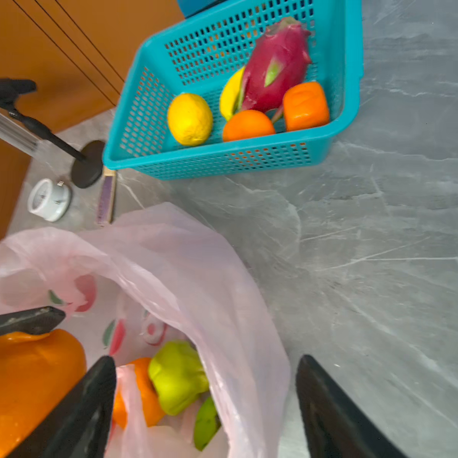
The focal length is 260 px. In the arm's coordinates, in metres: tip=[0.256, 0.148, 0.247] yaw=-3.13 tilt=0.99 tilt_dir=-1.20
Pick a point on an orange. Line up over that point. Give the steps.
Orange: pixel (250, 124)
Where the gripper would land: (302, 353)
Offset right in the image: about -0.016 m
Offset up in the image: about 0.266 m
Image right, in the arm's axes = (cos(yaw), sin(yaw)) = (cos(-3.13), sin(-3.13)) = (-1.000, -0.012)
Image up, in the arm's axes = (-sin(yaw), cos(yaw)) = (0.012, -1.000)
Move = offset right * image right + offset up * image up = -0.016 * (-1.000, -0.012) + 0.266 * (0.012, -1.000) = (0.019, -0.266) m
Target = tip + move = (0.256, 0.148) + (0.019, -0.266) = (0.275, -0.118) m
Distance to move = sqrt(0.019^2 + (-0.266)^2) = 0.267 m
Lined up before moving (within 0.02 m)? 0.267 >= 0.02, so no
